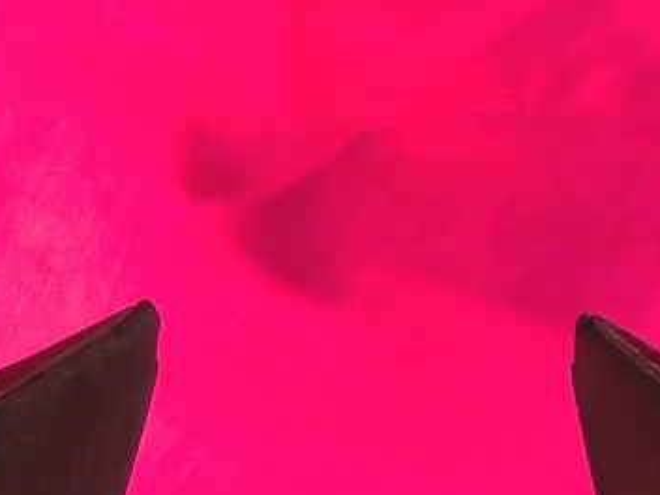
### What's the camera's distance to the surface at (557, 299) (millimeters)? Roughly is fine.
about 186 millimeters

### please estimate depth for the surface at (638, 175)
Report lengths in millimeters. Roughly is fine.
about 170 millimeters

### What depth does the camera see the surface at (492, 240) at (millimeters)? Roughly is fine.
about 180 millimeters

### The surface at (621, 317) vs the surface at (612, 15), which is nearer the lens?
the surface at (612, 15)

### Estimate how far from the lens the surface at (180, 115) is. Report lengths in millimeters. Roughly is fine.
about 171 millimeters

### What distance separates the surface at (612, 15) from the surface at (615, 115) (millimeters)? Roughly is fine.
about 23 millimeters

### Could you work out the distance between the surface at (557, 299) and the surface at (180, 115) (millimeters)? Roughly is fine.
about 104 millimeters

